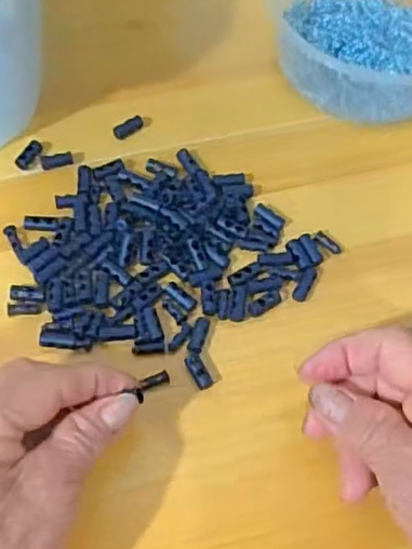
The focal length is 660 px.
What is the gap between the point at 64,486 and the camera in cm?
23.9

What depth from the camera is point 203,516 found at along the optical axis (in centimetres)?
28.9

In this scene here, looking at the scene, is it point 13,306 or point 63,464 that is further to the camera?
point 13,306

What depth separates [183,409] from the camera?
1.025 ft

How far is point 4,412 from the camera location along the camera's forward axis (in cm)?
24.3

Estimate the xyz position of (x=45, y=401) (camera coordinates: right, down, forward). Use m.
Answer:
(-0.064, 0.051, 0.256)

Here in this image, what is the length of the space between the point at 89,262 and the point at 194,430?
0.105m

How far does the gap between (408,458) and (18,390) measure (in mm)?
153

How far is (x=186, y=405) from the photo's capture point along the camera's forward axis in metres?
0.314

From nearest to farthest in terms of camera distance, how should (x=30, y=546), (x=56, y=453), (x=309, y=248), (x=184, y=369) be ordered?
(x=30, y=546)
(x=56, y=453)
(x=184, y=369)
(x=309, y=248)

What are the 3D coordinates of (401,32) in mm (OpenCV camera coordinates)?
(125, -153, 443)

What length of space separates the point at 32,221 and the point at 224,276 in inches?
4.22

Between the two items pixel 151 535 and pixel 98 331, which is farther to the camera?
pixel 98 331

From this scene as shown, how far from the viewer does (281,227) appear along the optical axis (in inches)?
14.56

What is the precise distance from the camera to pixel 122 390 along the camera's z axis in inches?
10.95

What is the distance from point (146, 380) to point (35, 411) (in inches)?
3.02

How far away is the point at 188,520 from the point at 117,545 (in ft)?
0.113

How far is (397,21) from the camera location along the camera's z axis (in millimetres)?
446

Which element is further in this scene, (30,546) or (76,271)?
(76,271)

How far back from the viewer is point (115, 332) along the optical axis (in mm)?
326

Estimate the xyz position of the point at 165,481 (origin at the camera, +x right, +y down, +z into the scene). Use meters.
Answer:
(-0.019, 0.096, 0.298)

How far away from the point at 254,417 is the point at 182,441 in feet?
0.122

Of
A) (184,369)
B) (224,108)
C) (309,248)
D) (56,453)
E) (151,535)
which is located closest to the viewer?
(56,453)
